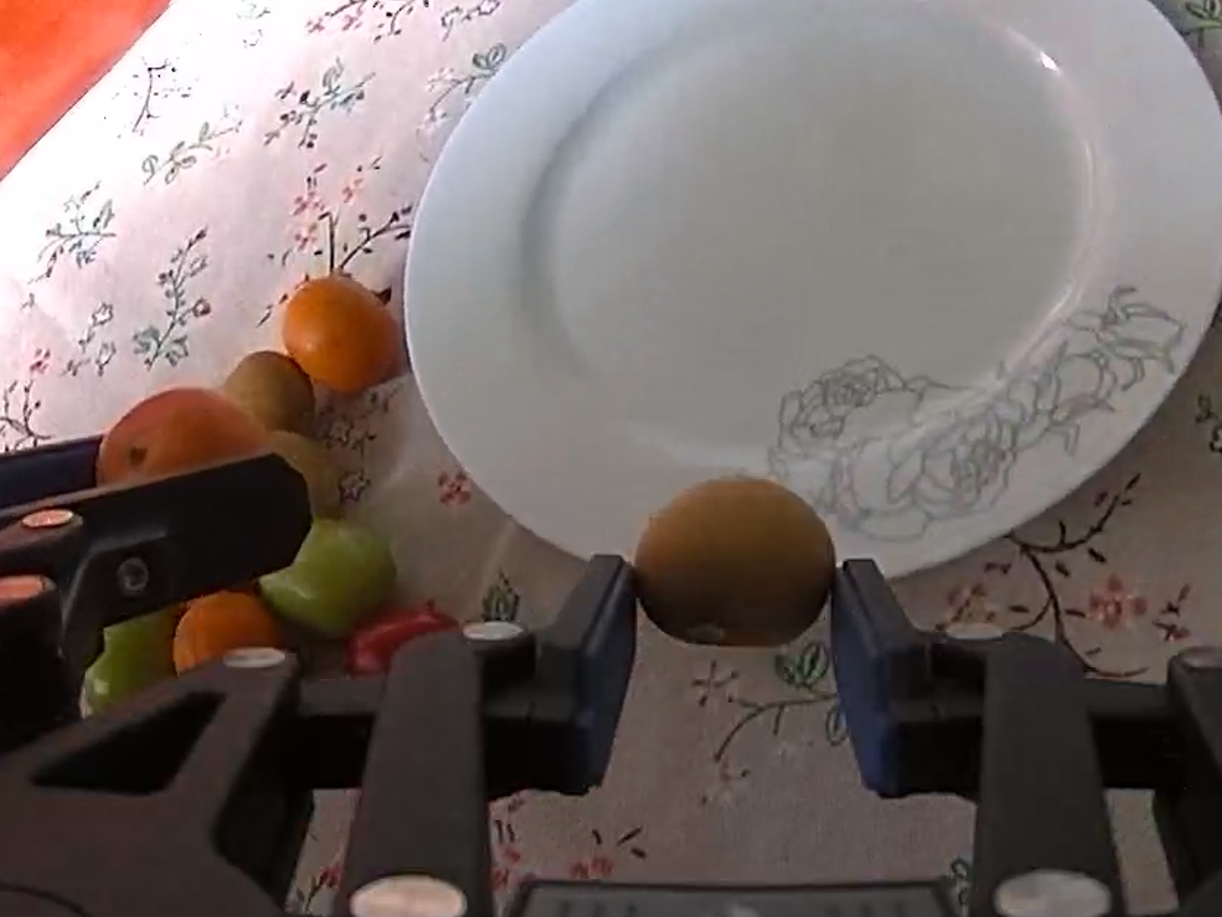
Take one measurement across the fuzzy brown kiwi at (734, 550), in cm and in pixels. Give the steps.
Physical size ≈ 2.3 cm
Opposite edges: (734, 478), (734, 647)
Size in pixels = 647 - 478 = 169 px
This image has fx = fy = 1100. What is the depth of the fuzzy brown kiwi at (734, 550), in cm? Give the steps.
Distance from the camera = focal length * physical size / size in pixels = 1100 * 2.3 / 169 = 15.0 cm
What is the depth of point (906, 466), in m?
0.212
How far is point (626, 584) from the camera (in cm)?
13.1
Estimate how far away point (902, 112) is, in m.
0.270
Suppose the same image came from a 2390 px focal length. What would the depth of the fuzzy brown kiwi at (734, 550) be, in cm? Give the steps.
Distance from the camera = focal length * physical size / size in pixels = 2390 * 2.3 / 169 = 32.5 cm
